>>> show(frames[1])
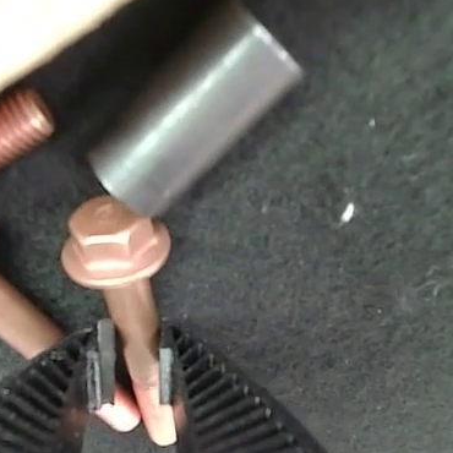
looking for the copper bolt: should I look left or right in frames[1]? Left.
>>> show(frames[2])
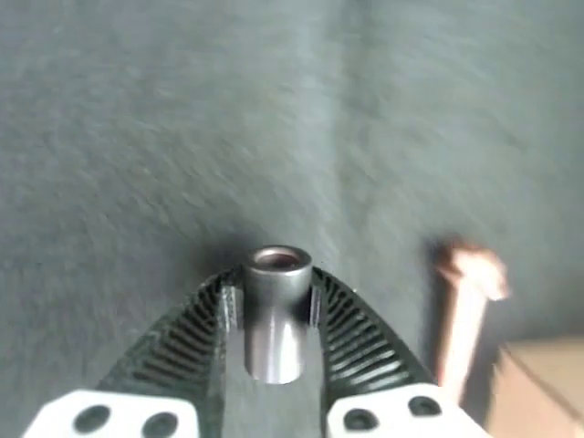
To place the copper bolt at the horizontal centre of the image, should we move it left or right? Left.
